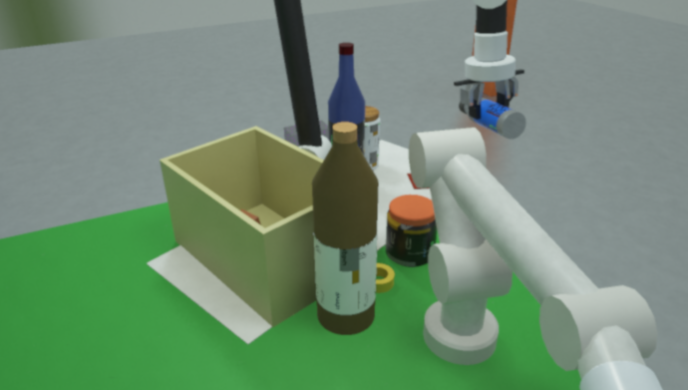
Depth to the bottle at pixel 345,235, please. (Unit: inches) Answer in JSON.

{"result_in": 27.4}

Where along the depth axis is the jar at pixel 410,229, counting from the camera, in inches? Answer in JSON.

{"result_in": 34.5}

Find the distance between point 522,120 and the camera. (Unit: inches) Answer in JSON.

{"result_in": 32.9}

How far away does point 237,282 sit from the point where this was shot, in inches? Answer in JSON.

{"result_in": 33.0}

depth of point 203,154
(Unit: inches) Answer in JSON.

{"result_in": 37.3}

